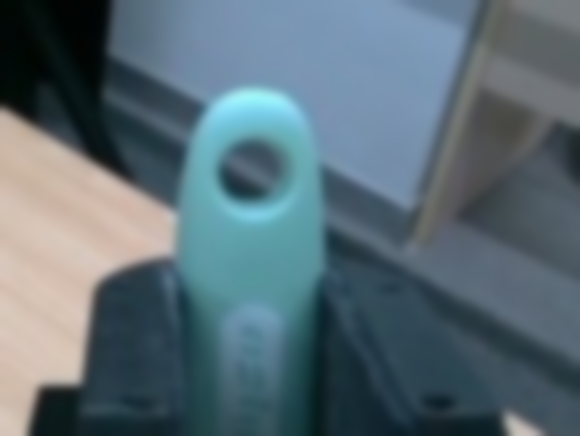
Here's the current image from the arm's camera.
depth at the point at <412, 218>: 1.69 metres.
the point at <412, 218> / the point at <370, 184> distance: 0.10 metres.
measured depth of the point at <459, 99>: 1.56 metres.
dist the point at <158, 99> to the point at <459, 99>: 0.63 metres.
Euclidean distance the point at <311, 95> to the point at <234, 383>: 1.61 metres.
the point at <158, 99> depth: 1.89 metres.
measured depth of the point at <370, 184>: 1.70 metres.
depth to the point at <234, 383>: 0.10 metres.
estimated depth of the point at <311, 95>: 1.70 metres.
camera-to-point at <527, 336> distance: 1.57 metres.
